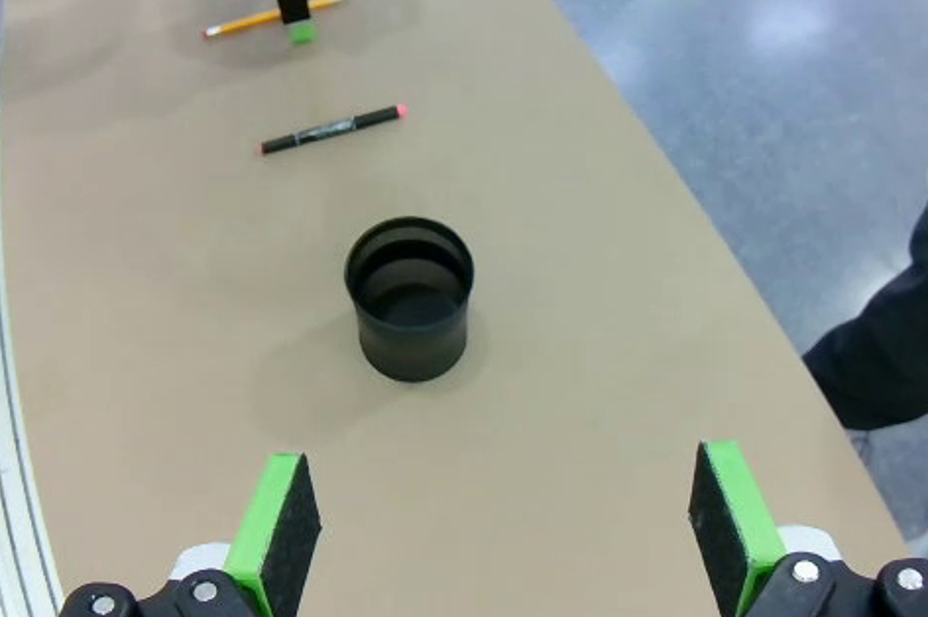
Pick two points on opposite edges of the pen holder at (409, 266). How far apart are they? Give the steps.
Physical size ≈ 11.6 cm
Edge pixels: (408, 219), (408, 380)
Apparent size = 380 - 219 = 161 px
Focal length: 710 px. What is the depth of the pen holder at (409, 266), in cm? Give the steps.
Depth = focal length * physical size / apparent size = 710 * 11.6 / 161 = 51.2 cm
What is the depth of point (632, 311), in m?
0.562
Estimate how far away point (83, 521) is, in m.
0.443
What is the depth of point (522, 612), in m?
0.445
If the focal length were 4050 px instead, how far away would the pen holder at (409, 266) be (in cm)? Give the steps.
Depth = focal length * physical size / apparent size = 4050 * 11.6 / 161 = 291.8 cm
